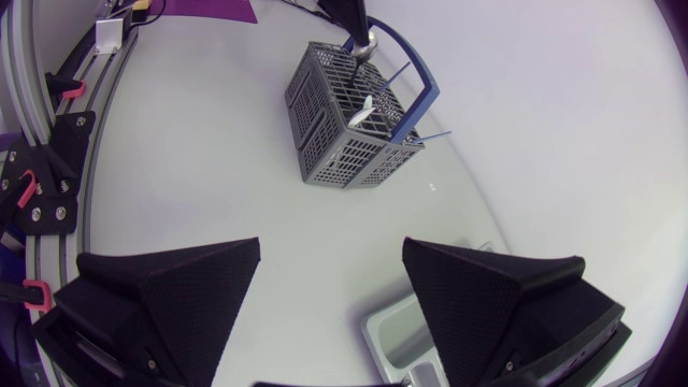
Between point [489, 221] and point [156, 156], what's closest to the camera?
point [156, 156]
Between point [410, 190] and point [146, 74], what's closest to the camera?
point [146, 74]
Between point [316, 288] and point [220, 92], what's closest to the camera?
point [316, 288]
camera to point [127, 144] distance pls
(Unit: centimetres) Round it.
23
